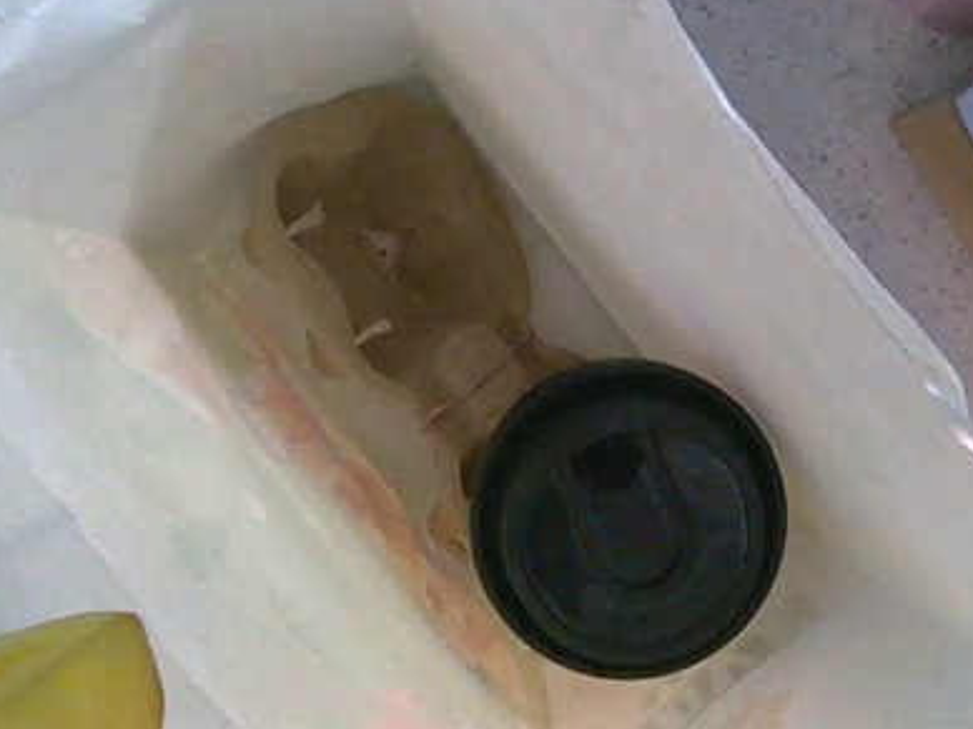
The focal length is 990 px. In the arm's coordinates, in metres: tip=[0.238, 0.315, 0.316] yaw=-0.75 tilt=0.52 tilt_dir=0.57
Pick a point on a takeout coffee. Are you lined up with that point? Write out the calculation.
Takeout coffee: pixel (628, 514)
Going straight down, the gripper lands at: (551, 456)
Offset right in the picture ≈ 0.021 m
Offset up in the picture ≈ -0.016 m
Picture right, in the arm's axes = (cos(yaw), sin(yaw)) = (cos(-0.75), sin(-0.75)) = (0.732, -0.682)
Picture up, in the arm's axes = (-sin(yaw), cos(yaw)) = (0.682, 0.732)
Move = offset right * picture right + offset up * picture up = 0.021 * (0.732, -0.682) + (-0.016) * (0.682, 0.732) = (0.004, -0.026) m
New position = tip + move = (0.238, 0.315) + (0.004, -0.026) = (0.242, 0.289) m
Distance to move = sqrt(0.004^2 + (-0.026)^2) = 0.026 m
Lined up (within 0.02 m)? 0.026 >= 0.02, so no
